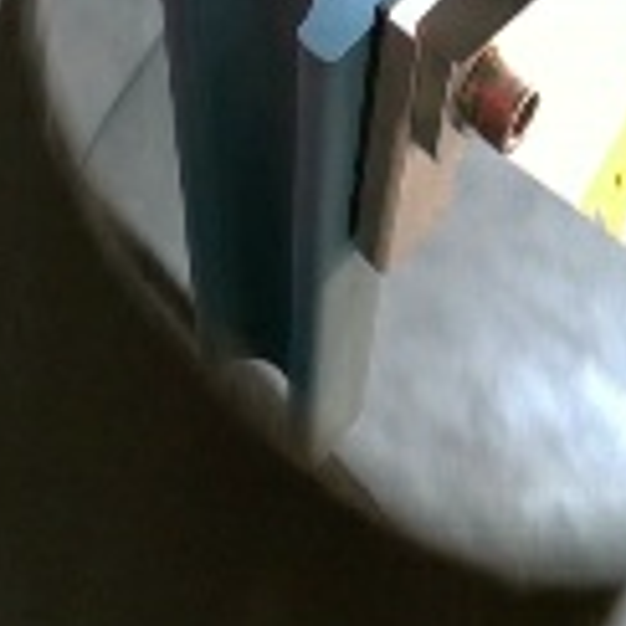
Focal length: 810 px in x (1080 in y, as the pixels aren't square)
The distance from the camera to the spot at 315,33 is 10.7 centimeters.
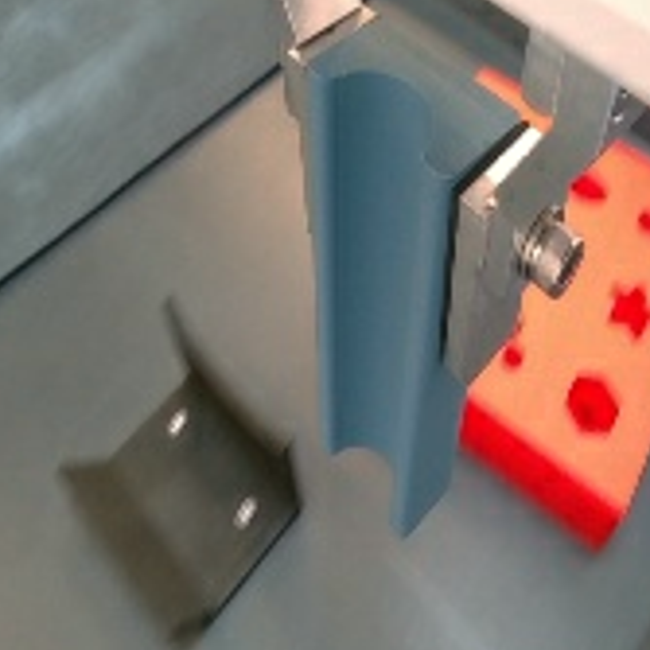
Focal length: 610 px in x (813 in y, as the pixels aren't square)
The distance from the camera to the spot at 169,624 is 35.1 centimeters.
